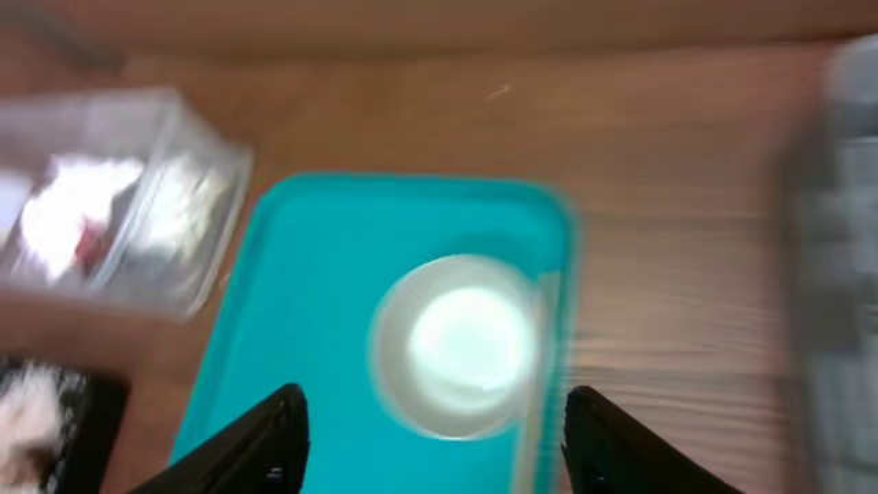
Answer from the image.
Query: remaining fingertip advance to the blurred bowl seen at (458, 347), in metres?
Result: Roughly 0.187 metres ahead of the tips.
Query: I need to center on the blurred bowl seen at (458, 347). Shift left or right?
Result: The answer is right.
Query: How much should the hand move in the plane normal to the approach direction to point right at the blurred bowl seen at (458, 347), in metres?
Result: Move the gripper 0.016 metres to the right and 0.127 metres down.
